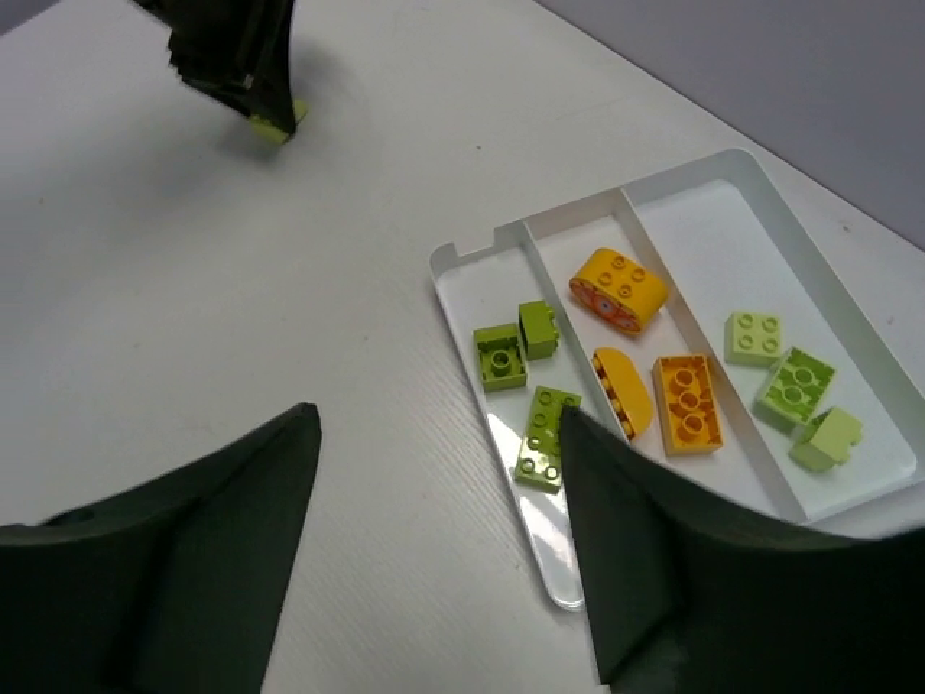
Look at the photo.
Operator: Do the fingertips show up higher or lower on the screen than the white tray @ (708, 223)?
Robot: Lower
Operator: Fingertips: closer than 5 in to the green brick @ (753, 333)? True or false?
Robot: False
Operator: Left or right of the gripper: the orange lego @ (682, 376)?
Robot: Right
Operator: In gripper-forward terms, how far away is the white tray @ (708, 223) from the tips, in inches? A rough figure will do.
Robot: 11 in
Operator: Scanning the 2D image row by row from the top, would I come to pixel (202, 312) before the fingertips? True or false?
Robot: True
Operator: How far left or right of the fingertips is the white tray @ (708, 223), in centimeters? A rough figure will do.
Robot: Right: 20 cm
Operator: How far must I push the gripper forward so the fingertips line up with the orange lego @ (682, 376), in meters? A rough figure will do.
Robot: 0.15 m
